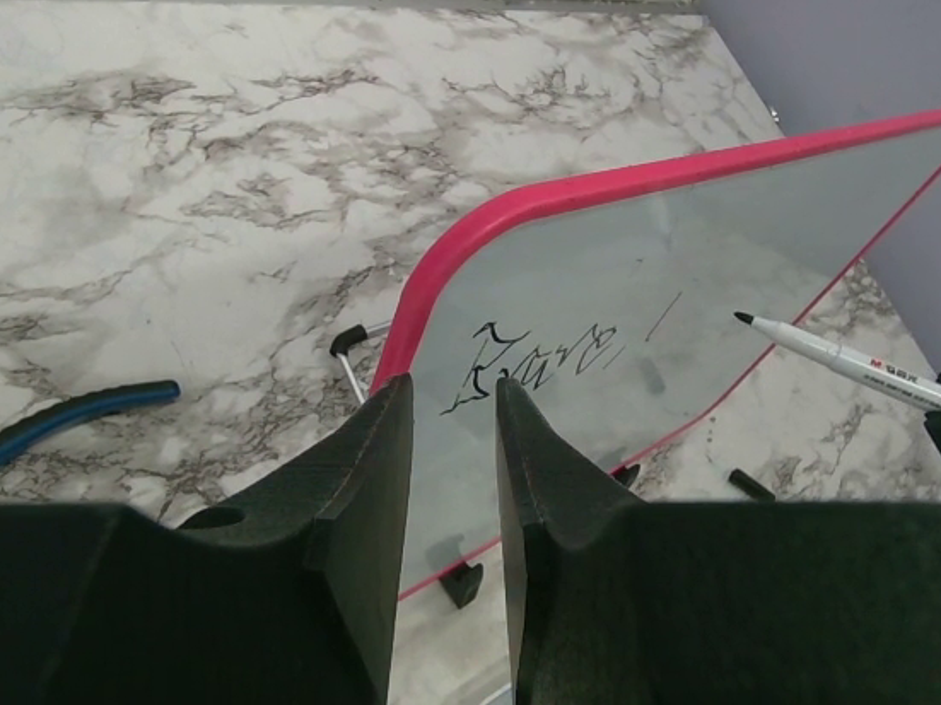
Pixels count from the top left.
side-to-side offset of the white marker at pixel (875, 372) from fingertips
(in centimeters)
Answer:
Taken left-right from the claw, the white marker at pixel (875, 372) is located 13.9 centimeters to the right.
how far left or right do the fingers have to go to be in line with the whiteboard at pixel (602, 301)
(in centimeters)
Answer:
The horizontal offset in the image from the tool tip to the whiteboard at pixel (602, 301) is 4.3 centimeters to the right.
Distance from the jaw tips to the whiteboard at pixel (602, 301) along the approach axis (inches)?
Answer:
The forward offset of the whiteboard at pixel (602, 301) from the gripper's fingertips along the gripper's pointing direction is 2.1 inches.
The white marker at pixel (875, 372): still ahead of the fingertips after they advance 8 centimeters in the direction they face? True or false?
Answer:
False
